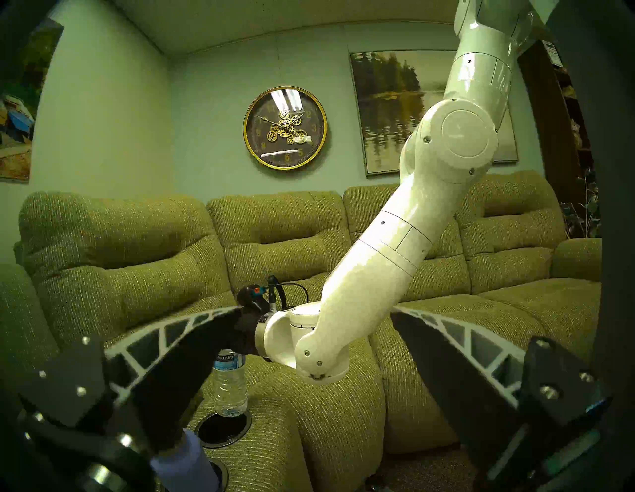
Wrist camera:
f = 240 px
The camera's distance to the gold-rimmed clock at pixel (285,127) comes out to 1.7 m.
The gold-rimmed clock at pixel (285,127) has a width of 0.6 m.
